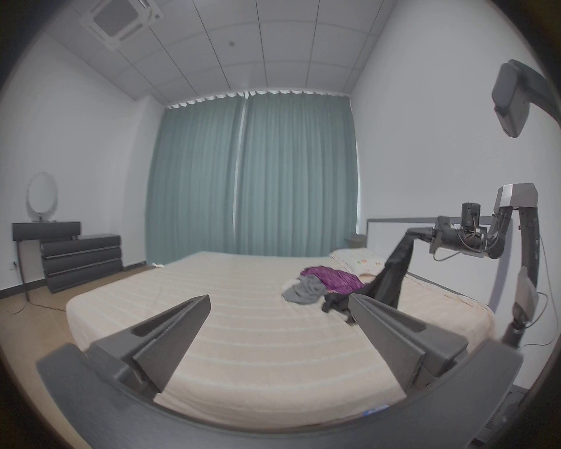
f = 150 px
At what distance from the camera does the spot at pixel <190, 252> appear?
2.02m.
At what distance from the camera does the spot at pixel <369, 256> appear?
1.24m.
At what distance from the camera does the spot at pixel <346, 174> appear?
1.96m.
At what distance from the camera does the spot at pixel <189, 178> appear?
1.99m.
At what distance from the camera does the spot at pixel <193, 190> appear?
1.99m.
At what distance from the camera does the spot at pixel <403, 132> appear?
0.95m.
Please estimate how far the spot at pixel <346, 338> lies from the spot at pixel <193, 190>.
2.35m.
